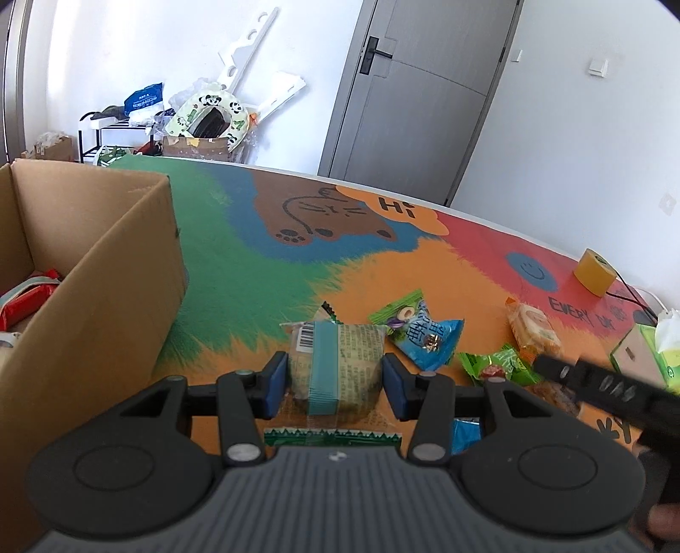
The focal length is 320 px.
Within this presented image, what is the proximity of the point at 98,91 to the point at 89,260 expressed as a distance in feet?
7.577

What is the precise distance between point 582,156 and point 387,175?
117.3 cm

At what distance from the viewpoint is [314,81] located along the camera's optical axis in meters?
1.456

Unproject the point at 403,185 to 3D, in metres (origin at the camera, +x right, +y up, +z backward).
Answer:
(0.409, 0.611, -1.863)

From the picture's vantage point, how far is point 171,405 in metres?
0.075

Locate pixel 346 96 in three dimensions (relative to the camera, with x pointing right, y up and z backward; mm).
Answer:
(49, 1025, -1520)

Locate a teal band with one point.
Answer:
[335,362]

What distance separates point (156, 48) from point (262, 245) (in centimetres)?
192.2

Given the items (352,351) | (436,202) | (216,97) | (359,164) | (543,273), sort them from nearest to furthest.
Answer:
(352,351) → (543,273) → (216,97) → (359,164) → (436,202)

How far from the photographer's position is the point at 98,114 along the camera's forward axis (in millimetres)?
1305

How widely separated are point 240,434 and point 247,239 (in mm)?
241

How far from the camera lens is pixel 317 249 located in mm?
299

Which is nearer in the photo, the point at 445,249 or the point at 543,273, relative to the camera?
the point at 445,249

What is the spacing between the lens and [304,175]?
438 mm

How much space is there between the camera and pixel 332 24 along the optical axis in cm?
125.1

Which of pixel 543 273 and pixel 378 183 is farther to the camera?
pixel 378 183

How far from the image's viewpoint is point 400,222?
15.34 inches

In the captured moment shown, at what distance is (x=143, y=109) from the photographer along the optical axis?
137.3cm
